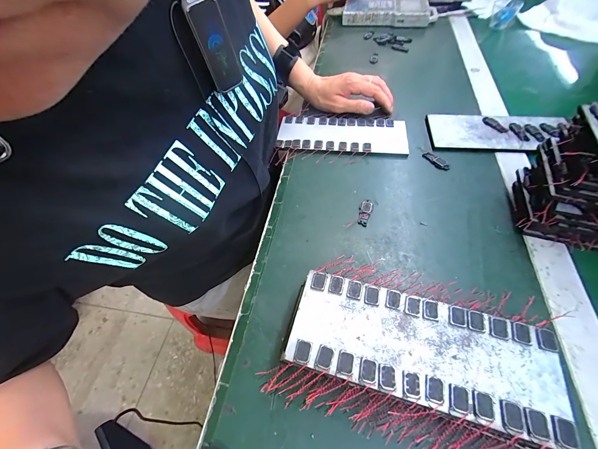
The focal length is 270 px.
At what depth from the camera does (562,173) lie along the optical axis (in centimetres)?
25.3

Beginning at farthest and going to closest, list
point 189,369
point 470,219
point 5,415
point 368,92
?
point 189,369
point 368,92
point 470,219
point 5,415

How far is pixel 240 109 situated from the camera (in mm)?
254

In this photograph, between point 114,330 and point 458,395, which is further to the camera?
point 114,330

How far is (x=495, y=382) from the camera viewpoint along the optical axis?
19.4 cm

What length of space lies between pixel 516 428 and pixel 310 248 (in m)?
0.217

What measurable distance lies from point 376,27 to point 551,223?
1.954 ft

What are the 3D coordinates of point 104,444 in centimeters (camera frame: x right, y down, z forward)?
(-17.2, 19.4, 23.4)

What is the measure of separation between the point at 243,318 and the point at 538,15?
0.975 meters

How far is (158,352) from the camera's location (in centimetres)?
92.3

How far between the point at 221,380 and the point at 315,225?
7.43 inches

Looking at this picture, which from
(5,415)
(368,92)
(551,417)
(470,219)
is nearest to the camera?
(551,417)

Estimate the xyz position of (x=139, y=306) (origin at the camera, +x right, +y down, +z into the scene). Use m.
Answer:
(-0.614, 0.317, 1.021)

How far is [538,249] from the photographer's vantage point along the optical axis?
292mm

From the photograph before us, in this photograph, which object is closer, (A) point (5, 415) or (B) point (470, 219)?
(A) point (5, 415)

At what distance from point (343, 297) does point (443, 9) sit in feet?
2.648

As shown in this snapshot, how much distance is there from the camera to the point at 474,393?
0.189m

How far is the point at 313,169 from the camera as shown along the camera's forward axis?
0.392m

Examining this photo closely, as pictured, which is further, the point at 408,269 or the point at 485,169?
the point at 485,169

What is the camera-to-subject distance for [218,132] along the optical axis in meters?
0.241

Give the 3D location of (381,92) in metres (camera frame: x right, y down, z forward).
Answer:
(0.131, -0.209, 0.421)

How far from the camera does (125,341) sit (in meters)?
0.949

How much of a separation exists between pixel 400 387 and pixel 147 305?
107.5cm
